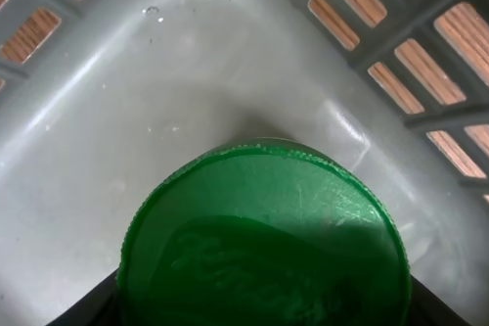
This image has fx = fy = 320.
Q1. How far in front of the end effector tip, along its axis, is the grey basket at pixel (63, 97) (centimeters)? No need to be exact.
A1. Close to 8 centimeters.

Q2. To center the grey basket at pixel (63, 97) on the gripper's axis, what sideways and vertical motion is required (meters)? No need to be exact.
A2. Move 0.09 meters to the left and 0.04 meters up.

